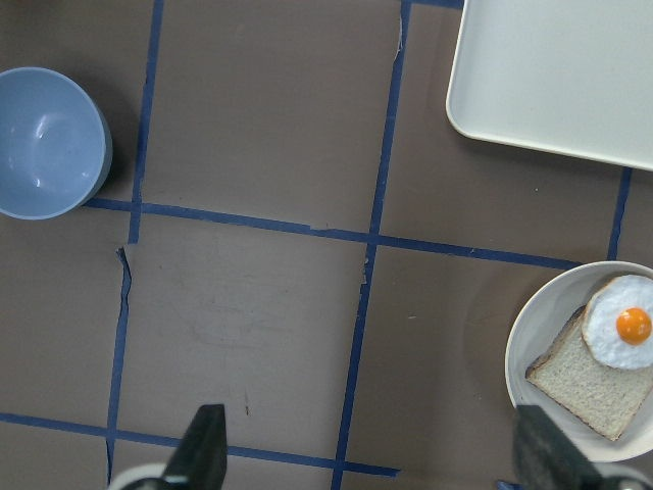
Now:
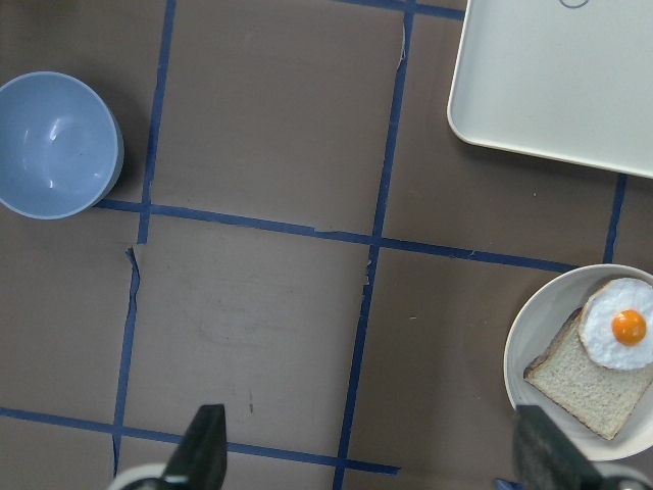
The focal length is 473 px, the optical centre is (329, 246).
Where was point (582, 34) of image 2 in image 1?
[585, 23]
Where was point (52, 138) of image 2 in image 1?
[39, 136]
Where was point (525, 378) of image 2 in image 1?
[527, 378]
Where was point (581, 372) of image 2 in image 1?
[584, 371]
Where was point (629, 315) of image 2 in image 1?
[634, 314]
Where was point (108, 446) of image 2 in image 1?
[102, 450]
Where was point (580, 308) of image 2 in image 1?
[583, 306]
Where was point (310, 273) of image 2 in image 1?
[306, 272]
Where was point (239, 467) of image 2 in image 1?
[236, 469]
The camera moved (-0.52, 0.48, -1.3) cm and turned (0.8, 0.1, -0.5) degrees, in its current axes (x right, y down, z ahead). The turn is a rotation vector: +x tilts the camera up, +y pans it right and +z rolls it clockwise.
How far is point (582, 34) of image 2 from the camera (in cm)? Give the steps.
In image 1: (585, 23)
Lens distortion: small
Corrected for the turn = (585, 23) rotated by (-0.8, -0.1, 0.5) degrees = (584, 33)
Disparity in x = 584 - 582 = 2 px, too small to triangulate
Depth by eye ≈ 47.6 cm
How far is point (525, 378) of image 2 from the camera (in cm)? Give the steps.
In image 1: (527, 378)
Lens distortion: small
Corrected for the turn = (527, 378) rotated by (-0.8, -0.1, 0.5) degrees = (526, 387)
Disparity in y = 387 - 378 = 9 px, too small to triangulate
Depth by eye ≈ 48.0 cm
